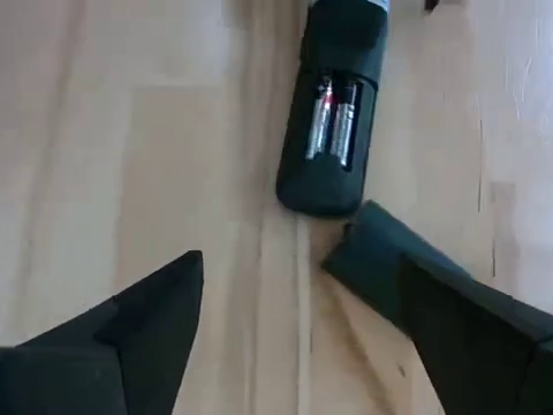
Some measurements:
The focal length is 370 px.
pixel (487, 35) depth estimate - 21.8 cm
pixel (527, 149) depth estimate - 20.3 cm
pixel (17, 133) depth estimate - 19.3 cm
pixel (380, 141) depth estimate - 20.1 cm
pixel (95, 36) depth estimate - 20.7 cm
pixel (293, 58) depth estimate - 20.9 cm
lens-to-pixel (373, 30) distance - 19.5 cm
